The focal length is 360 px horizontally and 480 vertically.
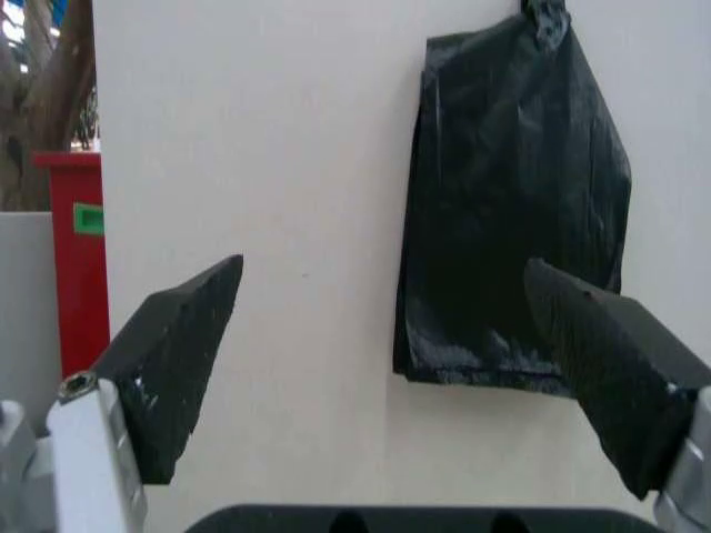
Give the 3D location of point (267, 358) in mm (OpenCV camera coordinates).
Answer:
(-129, 99, 537)

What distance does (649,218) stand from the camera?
53.4 centimetres

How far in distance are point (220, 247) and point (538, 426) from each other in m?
0.542

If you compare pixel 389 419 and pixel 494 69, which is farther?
pixel 389 419

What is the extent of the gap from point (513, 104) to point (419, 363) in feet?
0.904

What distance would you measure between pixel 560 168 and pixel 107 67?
23.21 inches

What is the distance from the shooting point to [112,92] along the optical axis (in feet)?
1.515

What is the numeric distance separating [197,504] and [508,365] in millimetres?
507

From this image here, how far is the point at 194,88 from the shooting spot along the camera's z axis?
0.466 m

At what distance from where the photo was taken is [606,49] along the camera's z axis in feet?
1.599

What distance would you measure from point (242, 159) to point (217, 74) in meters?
0.085

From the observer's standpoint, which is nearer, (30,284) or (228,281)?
(228,281)

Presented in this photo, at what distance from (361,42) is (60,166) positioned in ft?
1.766

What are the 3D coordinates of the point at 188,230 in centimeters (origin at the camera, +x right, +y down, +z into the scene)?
(-23.0, -4.1, 49.8)

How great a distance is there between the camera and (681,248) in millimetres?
545

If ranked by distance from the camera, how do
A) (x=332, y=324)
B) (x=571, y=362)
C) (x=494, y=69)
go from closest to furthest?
(x=571, y=362) < (x=494, y=69) < (x=332, y=324)

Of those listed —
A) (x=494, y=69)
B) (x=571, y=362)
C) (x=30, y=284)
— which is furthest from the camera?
(x=30, y=284)

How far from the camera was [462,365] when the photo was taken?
1.629ft

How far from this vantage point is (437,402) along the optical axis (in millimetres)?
567

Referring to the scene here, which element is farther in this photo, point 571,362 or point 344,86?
point 344,86

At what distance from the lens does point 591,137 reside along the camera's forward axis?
46.0 cm

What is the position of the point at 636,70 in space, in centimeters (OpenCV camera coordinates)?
(39.1, -20.7, 49.4)

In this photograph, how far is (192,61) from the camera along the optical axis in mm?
460
